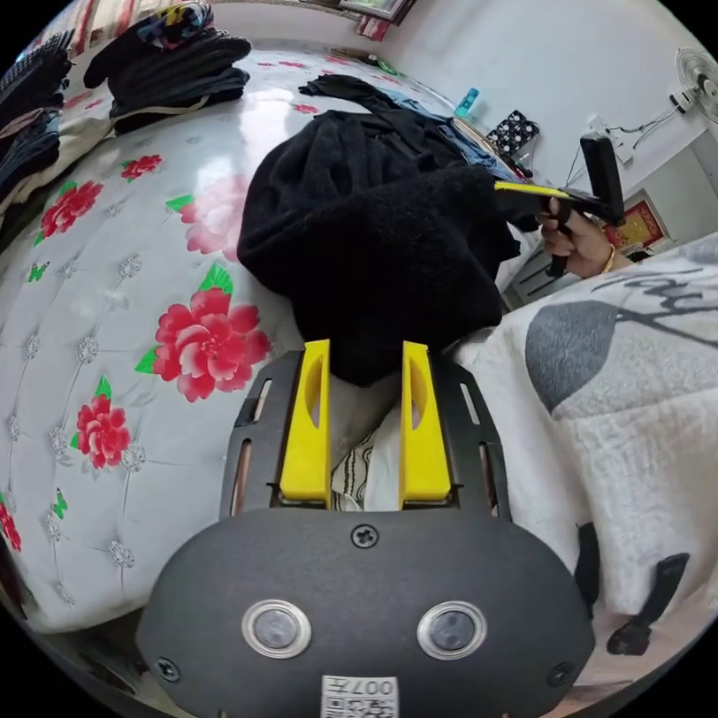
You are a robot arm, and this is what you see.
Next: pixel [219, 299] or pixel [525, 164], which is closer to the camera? pixel [219, 299]
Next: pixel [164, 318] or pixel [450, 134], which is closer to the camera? pixel [164, 318]
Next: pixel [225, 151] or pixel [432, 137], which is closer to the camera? pixel [225, 151]
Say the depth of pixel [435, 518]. roughly 5.1cm
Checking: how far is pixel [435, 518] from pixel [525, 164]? roughly 199.5cm
